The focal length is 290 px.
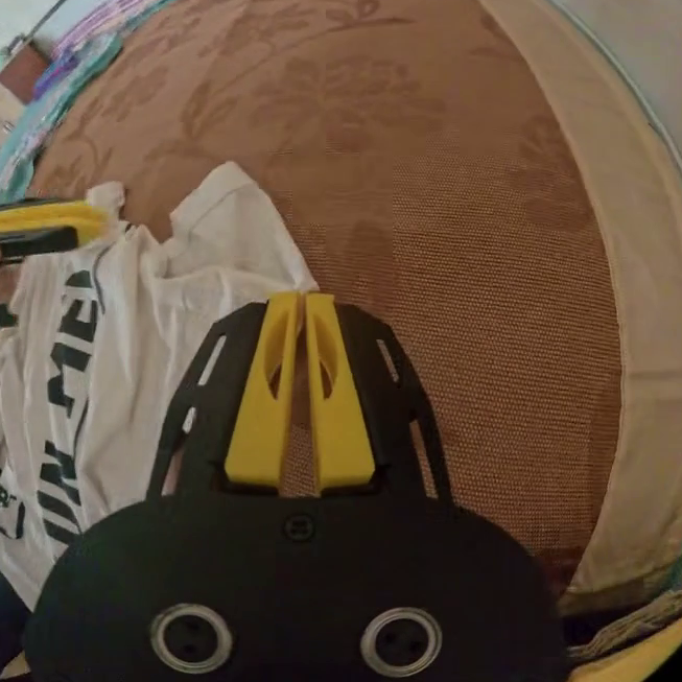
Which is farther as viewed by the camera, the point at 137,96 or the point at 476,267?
the point at 137,96

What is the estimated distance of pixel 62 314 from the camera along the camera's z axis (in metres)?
0.296

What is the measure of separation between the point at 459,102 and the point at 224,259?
0.328 meters

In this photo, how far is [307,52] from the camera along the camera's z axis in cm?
31.9

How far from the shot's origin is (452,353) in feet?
0.725

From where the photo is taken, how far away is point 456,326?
224 millimetres

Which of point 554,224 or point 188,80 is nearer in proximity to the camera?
point 554,224

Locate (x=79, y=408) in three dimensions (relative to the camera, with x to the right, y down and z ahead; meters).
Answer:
(-0.310, 0.096, 0.262)

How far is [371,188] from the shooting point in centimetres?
26.1

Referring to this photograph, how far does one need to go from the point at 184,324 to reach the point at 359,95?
0.346 metres

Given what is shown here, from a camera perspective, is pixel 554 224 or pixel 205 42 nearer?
pixel 554 224

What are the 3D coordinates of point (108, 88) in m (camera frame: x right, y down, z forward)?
(-0.670, -0.733, 0.462)

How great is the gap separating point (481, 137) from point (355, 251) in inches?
7.66

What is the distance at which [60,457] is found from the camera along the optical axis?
0.254m

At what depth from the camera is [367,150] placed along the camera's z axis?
0.271 m

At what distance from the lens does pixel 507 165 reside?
238mm

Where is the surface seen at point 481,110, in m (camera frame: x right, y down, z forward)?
(0.176, -0.253, 0.252)

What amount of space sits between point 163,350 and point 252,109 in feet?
1.144

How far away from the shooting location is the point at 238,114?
0.319m

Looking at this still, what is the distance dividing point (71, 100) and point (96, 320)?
1053 mm

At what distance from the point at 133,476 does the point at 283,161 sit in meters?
0.385
